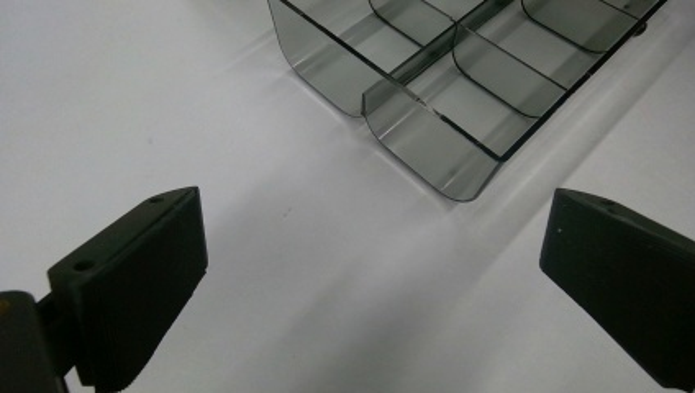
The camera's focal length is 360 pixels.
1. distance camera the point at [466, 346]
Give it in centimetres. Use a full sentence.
The point at [466, 346] sits 13.1 cm from the camera.
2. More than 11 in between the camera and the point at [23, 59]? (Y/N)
N
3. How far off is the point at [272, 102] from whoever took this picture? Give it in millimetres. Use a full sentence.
The distance between the lens and the point at [272, 102] is 180 mm.
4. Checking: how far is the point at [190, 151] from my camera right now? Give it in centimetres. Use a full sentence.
The depth of the point at [190, 151] is 16.9 cm.
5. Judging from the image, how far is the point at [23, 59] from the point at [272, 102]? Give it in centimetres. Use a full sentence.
The Euclidean distance from the point at [23, 59] to the point at [272, 102] measures 14.6 cm.
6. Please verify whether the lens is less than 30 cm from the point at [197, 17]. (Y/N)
Y
